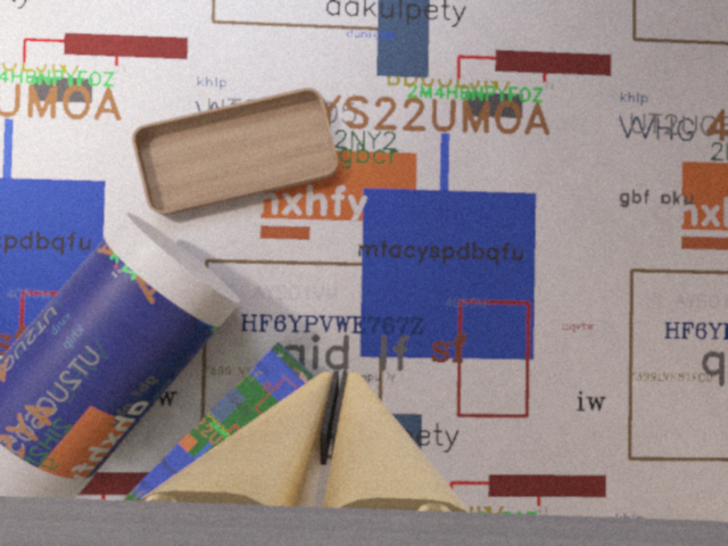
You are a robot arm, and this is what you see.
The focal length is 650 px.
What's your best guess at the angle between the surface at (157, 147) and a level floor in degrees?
0
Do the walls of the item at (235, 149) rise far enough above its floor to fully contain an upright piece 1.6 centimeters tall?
no
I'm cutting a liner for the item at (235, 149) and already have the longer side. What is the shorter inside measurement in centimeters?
4.5
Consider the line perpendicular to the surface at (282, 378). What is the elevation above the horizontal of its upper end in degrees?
90
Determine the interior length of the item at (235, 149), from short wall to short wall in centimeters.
9.9
